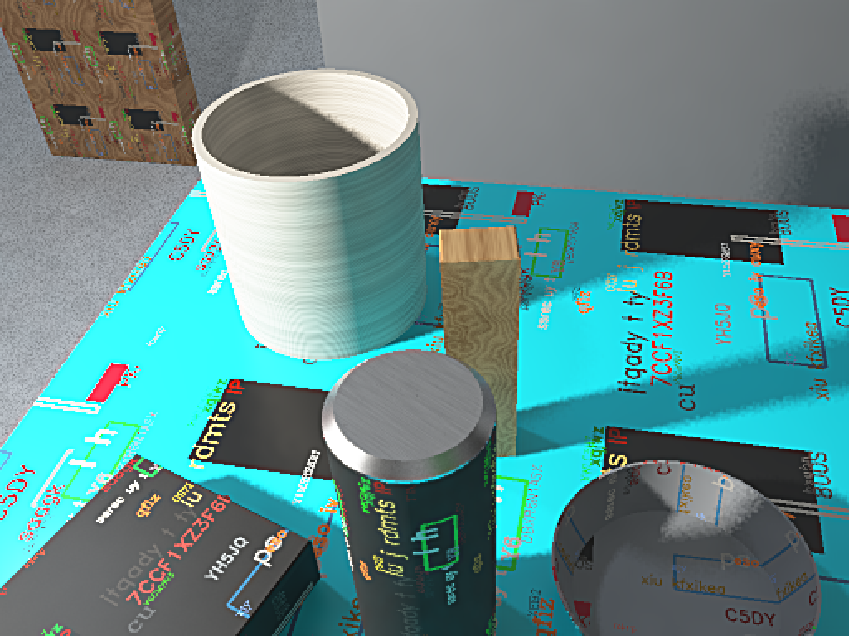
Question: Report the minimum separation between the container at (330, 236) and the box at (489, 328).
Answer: approximately 6.7 centimetres

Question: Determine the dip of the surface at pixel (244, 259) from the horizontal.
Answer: approximately 89°

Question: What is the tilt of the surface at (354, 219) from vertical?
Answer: approximately 0°

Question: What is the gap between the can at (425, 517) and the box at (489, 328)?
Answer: approximately 5.8 centimetres

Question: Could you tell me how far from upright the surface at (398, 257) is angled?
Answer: approximately 1°

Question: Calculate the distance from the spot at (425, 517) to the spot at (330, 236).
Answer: approximately 19.0 centimetres

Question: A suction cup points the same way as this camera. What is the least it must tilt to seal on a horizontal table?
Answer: approximately 48°

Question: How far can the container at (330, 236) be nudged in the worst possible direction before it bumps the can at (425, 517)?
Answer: approximately 13.4 centimetres

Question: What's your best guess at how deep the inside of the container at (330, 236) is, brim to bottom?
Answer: approximately 10.7 centimetres

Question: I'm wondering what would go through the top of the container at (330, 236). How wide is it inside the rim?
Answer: approximately 10.3 centimetres

